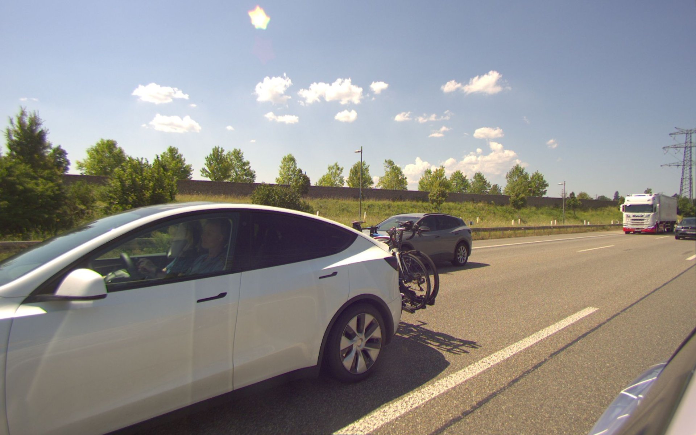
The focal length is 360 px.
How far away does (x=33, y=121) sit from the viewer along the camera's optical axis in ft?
49.6

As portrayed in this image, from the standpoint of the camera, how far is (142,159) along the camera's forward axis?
1759 centimetres

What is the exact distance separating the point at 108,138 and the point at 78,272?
61.0m

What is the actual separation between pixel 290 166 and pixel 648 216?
54339mm

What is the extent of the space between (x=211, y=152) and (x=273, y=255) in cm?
4276

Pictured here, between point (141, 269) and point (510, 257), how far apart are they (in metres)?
12.6

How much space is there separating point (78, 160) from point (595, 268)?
67.1 meters

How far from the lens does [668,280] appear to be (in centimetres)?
865

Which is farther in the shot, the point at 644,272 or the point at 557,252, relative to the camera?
the point at 557,252

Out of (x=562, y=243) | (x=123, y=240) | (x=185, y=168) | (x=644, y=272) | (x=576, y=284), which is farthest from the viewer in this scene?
(x=185, y=168)

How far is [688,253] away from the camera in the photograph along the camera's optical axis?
1485cm

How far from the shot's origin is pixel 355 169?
5454cm

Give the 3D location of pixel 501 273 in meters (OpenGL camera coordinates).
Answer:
(4.18, -1.54, -9.54)

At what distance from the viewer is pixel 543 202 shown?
2893 inches

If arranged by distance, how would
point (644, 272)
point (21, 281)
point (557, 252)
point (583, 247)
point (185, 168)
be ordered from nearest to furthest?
point (21, 281)
point (644, 272)
point (557, 252)
point (583, 247)
point (185, 168)

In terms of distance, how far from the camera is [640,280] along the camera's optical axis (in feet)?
28.2

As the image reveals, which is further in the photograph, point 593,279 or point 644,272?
point 644,272

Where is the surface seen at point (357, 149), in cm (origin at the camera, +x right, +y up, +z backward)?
(124, 521, -3058)

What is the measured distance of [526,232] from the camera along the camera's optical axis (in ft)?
94.8

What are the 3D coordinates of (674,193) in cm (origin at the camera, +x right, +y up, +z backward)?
(3606, 205, -3919)

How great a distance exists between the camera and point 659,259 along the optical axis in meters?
12.6

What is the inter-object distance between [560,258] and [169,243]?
1381 centimetres

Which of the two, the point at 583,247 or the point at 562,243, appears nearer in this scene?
the point at 583,247
